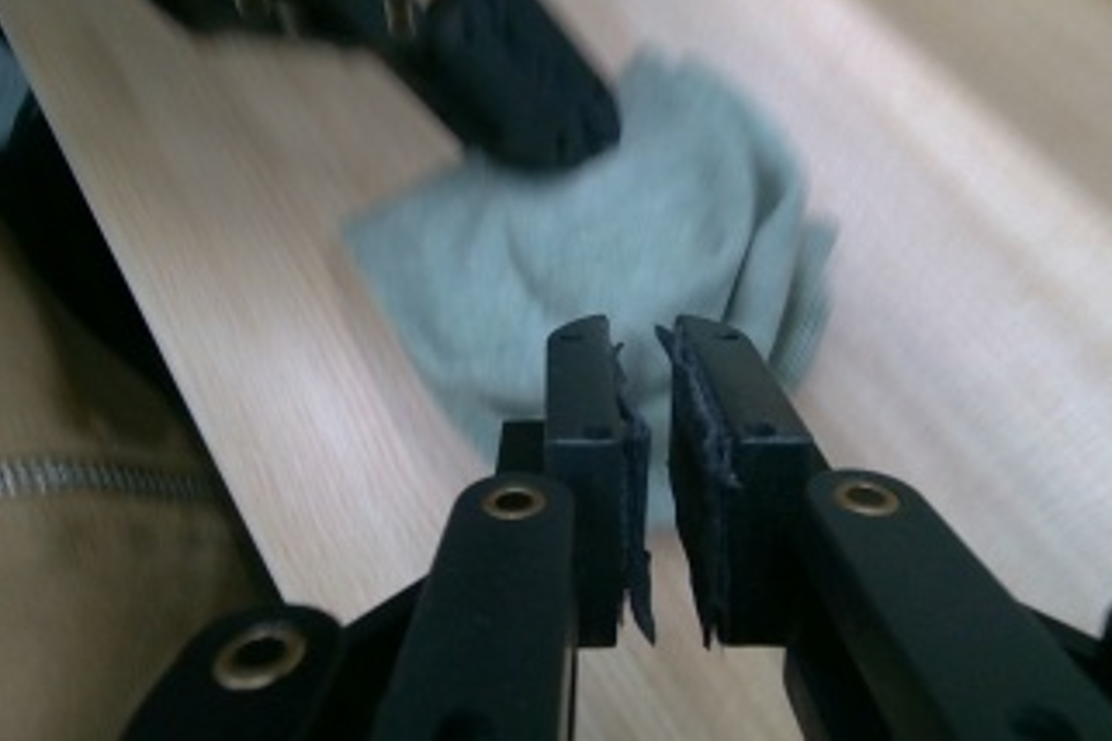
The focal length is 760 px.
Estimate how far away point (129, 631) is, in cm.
18.0
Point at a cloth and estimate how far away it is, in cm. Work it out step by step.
Pixel: (656, 233)
Edge pixels: (430, 384), (799, 172)
Apparent span = sqrt((799 - 430)^2 + (384 - 172)^2) = 426 px
Real span: about 7.3 cm
Depth = focal length * real span / apparent span = 760 * 7.3 / 426 = 13.0 cm
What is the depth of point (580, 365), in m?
0.082
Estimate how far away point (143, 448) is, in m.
0.192
